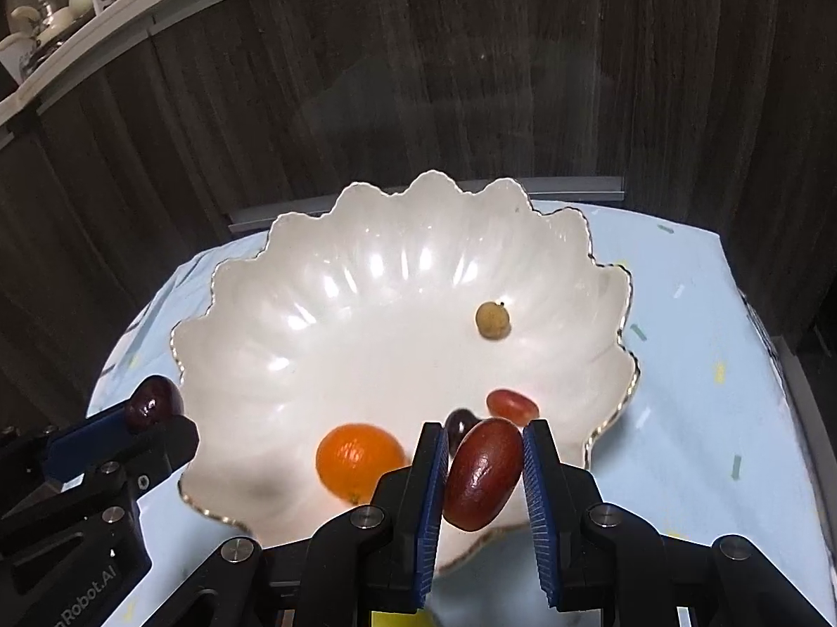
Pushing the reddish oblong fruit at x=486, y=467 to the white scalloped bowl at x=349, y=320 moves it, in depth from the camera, farther
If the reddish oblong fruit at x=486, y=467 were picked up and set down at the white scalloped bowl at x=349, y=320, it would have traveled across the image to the left.
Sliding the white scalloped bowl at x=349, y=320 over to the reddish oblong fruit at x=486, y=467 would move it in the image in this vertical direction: down.
